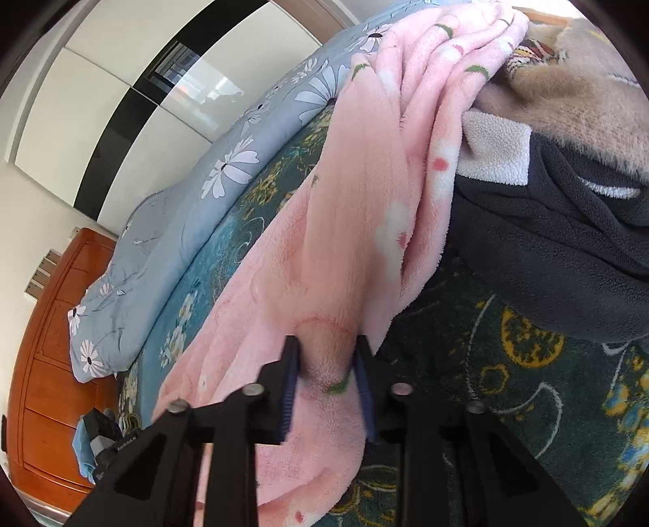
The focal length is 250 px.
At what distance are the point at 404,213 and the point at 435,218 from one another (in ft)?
0.065

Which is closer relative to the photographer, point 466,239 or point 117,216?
point 466,239

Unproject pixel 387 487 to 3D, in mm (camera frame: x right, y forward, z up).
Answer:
(39, 106, -125)

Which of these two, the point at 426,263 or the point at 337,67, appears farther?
the point at 337,67

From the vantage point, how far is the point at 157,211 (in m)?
1.120

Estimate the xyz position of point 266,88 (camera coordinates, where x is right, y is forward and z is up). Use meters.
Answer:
(-0.379, 1.266, 1.267)

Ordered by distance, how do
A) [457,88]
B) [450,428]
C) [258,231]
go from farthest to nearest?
1. [258,231]
2. [457,88]
3. [450,428]

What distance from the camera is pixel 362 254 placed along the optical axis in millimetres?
121

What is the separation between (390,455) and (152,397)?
0.590 meters

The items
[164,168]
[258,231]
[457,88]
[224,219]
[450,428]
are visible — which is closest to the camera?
[450,428]

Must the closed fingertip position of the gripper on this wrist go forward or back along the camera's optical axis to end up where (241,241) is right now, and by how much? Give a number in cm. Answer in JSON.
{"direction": "forward", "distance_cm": 25.5}

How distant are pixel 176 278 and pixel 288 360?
0.579 m

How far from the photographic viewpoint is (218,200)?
1.561ft

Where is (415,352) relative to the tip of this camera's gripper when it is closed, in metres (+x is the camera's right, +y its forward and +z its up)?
(0.054, 0.009, -0.008)

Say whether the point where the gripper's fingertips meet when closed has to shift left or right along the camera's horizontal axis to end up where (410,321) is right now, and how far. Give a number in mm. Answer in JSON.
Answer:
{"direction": "right", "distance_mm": 54}

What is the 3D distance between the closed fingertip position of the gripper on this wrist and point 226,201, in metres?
0.451

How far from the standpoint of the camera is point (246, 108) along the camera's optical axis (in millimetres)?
1321

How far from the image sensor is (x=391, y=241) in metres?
0.117

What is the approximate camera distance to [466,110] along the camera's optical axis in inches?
3.87

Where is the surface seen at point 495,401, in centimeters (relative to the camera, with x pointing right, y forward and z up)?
(8.9, 9.5, -6.4)

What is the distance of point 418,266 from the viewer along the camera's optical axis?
127 millimetres

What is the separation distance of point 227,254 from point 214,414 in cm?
36.8

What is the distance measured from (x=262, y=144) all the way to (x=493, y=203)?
455 mm

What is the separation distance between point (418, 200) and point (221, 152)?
790 millimetres

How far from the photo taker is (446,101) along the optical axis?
0.340 feet

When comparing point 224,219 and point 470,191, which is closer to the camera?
point 470,191

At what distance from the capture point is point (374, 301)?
0.123 m
